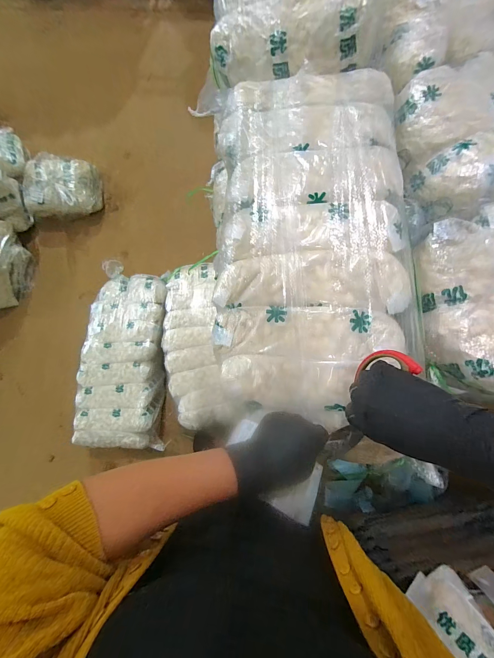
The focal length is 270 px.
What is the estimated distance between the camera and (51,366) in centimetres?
121.5

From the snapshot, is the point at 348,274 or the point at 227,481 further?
the point at 348,274

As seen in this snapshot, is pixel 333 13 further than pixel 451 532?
No

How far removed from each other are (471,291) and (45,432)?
63.93 inches

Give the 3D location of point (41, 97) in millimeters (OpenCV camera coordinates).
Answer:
(-1018, -1146, 1343)

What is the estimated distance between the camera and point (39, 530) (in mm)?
202

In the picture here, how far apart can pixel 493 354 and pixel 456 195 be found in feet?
0.830

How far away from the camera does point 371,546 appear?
2.943ft

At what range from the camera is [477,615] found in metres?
0.560

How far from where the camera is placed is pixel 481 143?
16.30 inches

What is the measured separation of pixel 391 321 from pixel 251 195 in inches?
10.48

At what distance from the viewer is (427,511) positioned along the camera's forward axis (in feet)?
2.908

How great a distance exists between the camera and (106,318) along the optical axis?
104.2 centimetres

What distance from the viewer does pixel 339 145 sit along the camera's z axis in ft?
1.308

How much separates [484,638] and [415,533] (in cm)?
34.8

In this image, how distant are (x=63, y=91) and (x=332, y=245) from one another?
1.814 m

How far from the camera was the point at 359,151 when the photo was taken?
0.393m

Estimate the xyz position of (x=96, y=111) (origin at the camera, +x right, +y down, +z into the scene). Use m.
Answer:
(-0.805, -1.161, 1.448)

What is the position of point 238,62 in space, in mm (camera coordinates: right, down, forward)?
(-14, -470, 478)

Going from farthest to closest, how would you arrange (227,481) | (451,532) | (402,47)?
(451,532), (402,47), (227,481)

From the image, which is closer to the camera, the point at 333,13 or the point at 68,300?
the point at 333,13

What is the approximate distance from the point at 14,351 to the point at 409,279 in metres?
1.468

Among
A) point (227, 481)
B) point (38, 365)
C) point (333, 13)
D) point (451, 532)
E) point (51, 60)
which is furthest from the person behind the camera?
point (51, 60)
